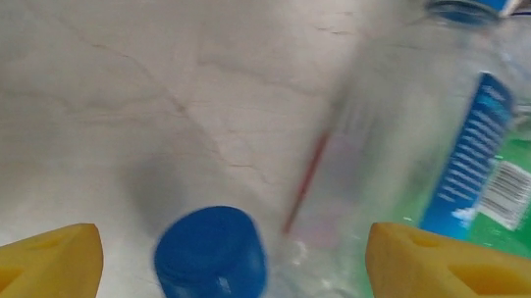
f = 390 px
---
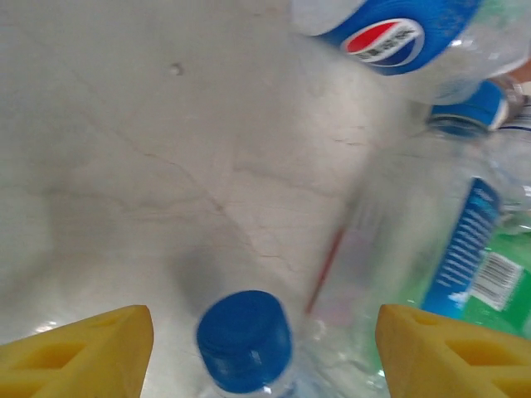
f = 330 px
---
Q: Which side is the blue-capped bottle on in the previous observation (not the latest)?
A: Right
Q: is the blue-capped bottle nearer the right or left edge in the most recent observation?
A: Right
